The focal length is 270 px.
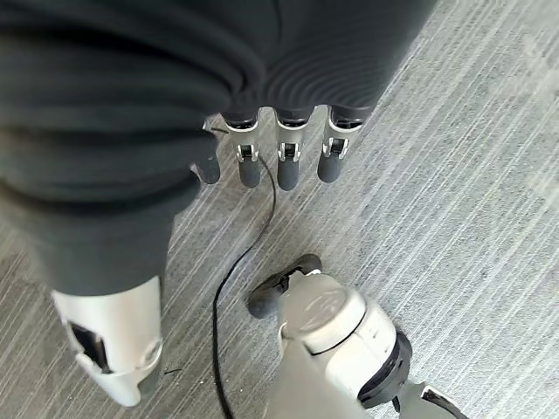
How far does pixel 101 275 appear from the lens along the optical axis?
5.6cm

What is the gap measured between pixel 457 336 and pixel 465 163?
35.7cm

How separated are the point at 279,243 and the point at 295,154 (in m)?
0.405

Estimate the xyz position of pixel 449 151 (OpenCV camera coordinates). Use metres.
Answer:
(0.369, -0.147, 0.549)

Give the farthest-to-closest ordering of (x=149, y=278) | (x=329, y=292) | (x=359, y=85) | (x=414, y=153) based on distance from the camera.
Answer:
(x=414, y=153) → (x=329, y=292) → (x=359, y=85) → (x=149, y=278)

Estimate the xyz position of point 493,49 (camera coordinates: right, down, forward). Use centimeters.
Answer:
(45.0, -34.7, 53.0)

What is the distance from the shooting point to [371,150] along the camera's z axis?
556 millimetres

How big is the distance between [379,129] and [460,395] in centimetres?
58.5

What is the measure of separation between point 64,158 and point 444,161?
65.1 cm

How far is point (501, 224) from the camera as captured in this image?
0.553 m

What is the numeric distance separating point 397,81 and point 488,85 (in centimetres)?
17.8

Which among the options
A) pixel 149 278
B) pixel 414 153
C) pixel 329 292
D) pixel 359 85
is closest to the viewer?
pixel 149 278

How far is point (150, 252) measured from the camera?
6.1 centimetres

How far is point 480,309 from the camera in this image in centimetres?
56.7

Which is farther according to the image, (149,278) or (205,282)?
(205,282)

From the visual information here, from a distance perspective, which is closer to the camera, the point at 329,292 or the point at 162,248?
the point at 162,248

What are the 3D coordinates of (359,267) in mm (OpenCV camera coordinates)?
(196, 90, 570)

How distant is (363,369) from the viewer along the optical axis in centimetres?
22.5

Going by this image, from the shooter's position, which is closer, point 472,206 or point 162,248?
point 162,248

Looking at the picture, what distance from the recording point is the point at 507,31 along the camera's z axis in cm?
52.7

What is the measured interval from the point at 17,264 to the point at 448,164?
929mm

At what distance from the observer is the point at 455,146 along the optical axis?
54.8cm

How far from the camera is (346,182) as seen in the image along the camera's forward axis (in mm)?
563
